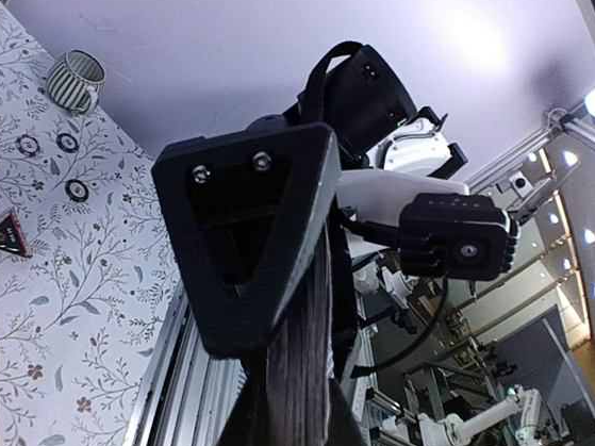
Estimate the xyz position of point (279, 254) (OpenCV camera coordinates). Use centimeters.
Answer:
(-0.5, 0.8, 9.1)

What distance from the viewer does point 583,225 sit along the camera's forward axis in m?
3.437

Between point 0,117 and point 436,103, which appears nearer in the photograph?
point 0,117

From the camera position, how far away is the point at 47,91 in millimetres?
493

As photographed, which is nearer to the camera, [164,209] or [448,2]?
[164,209]

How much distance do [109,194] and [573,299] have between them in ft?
17.591

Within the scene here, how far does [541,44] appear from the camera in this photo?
1.918ft

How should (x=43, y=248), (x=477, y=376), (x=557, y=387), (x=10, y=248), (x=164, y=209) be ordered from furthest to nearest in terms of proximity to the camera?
(x=477, y=376), (x=557, y=387), (x=43, y=248), (x=10, y=248), (x=164, y=209)

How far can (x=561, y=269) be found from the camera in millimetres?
4036

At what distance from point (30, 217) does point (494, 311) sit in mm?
5314

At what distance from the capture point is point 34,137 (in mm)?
427

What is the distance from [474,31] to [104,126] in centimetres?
73.2

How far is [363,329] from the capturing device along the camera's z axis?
3.259 feet

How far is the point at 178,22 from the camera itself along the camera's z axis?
23.06 inches

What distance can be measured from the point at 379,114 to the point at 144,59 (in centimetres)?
60.4

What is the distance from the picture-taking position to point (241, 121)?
69.7 cm

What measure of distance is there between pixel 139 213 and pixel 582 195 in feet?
14.538

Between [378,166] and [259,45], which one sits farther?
[259,45]

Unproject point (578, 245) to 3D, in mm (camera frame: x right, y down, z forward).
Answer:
(3571, 318, 3668)

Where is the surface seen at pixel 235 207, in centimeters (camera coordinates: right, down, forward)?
(-2.1, -0.5, 12.2)

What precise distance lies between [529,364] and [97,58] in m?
3.762

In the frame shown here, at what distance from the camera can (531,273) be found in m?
4.355

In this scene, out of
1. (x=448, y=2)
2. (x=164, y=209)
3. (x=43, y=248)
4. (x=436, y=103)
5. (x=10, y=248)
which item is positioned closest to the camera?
(x=164, y=209)
